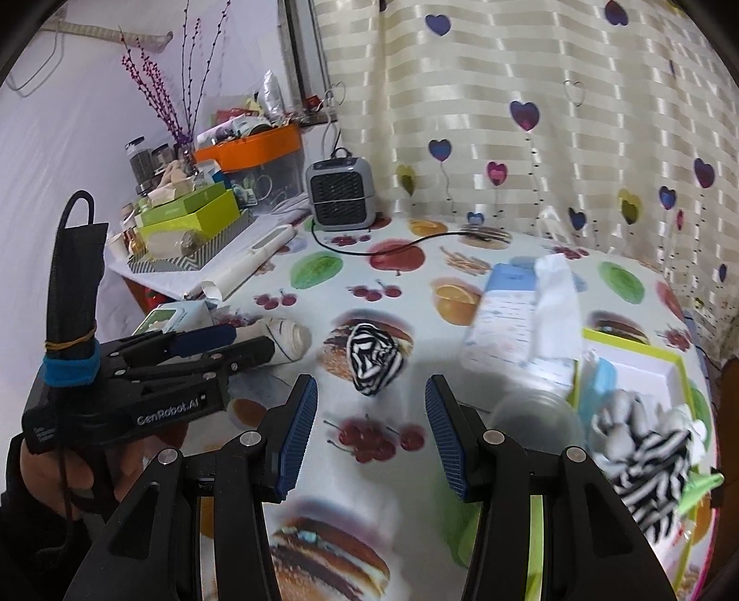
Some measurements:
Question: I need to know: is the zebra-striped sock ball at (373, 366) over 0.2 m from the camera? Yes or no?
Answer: Yes

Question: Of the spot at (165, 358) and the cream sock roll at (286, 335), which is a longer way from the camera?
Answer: The cream sock roll at (286, 335)

